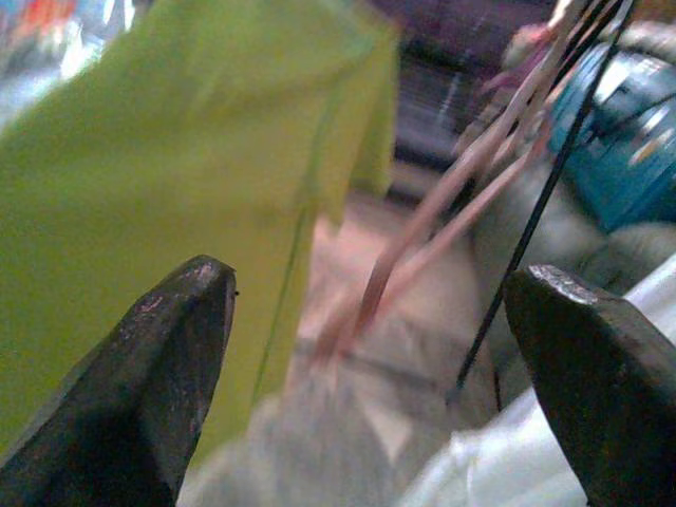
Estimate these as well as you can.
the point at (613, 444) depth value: 6.7cm
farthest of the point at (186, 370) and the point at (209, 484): the point at (209, 484)
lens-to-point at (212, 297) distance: 8.3cm
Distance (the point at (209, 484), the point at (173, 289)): 80.3cm
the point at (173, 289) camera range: 7.8cm
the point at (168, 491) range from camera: 6.9cm
